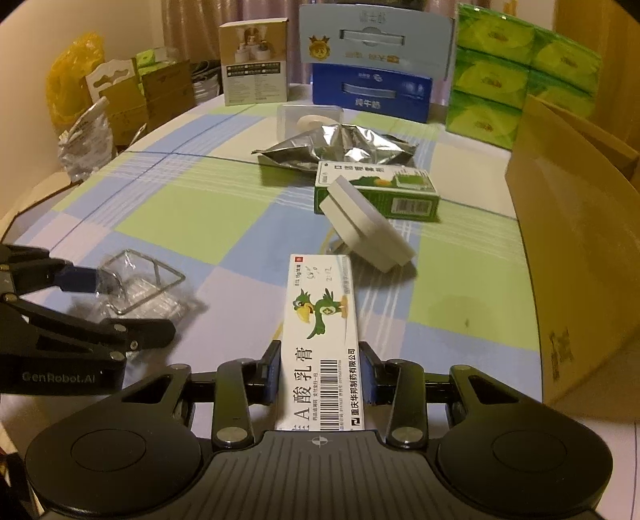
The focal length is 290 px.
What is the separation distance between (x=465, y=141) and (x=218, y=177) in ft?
1.307

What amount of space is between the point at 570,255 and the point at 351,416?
0.180 m

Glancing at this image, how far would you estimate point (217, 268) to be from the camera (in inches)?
8.86

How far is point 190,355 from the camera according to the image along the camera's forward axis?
17.1 centimetres

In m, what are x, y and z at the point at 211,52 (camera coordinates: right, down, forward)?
(-0.639, -1.339, 1.324)

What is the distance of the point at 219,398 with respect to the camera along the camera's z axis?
0.072 meters

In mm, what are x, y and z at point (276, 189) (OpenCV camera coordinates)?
(-45, -94, 307)

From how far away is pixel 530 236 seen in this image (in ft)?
0.769

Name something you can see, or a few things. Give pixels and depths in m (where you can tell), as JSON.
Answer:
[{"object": "crumpled silver foil pouch", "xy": [343, 150], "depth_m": 0.317}, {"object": "open cardboard box", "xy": [576, 223]}, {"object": "green parrot", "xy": [322, 332], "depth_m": 0.139}, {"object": "white roll", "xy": [310, 116], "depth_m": 0.342}, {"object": "white plug adapter", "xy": [366, 228], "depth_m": 0.180}]

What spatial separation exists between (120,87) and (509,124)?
1.318 meters

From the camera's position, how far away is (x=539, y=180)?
0.222m

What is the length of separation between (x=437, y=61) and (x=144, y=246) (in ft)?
1.686

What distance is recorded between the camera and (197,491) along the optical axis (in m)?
0.039

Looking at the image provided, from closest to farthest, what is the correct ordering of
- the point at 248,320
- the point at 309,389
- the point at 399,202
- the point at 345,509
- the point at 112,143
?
1. the point at 345,509
2. the point at 309,389
3. the point at 248,320
4. the point at 399,202
5. the point at 112,143

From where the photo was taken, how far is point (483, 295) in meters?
0.207

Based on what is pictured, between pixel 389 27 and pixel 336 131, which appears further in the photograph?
pixel 389 27

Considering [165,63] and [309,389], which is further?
[165,63]

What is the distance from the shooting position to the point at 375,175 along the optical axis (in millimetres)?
272
